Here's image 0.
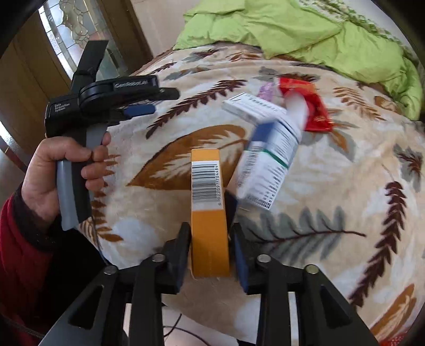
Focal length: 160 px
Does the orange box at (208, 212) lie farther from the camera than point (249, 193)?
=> No
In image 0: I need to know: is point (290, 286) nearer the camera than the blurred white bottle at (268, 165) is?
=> Yes
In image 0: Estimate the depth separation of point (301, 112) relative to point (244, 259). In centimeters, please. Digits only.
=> 10.7
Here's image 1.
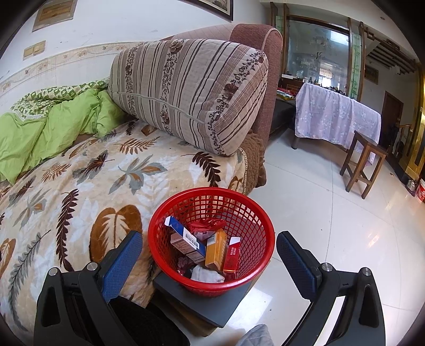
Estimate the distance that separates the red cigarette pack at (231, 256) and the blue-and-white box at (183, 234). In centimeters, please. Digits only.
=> 10.5
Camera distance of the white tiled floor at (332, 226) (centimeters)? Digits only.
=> 77.0
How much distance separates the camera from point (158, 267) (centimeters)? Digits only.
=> 32.4
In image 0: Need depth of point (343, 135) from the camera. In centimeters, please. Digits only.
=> 18.6
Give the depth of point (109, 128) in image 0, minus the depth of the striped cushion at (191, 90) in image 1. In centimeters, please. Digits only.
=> -10.2
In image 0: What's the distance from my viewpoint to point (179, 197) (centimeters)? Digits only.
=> 17.6
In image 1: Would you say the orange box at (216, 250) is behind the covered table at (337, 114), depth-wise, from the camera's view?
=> No
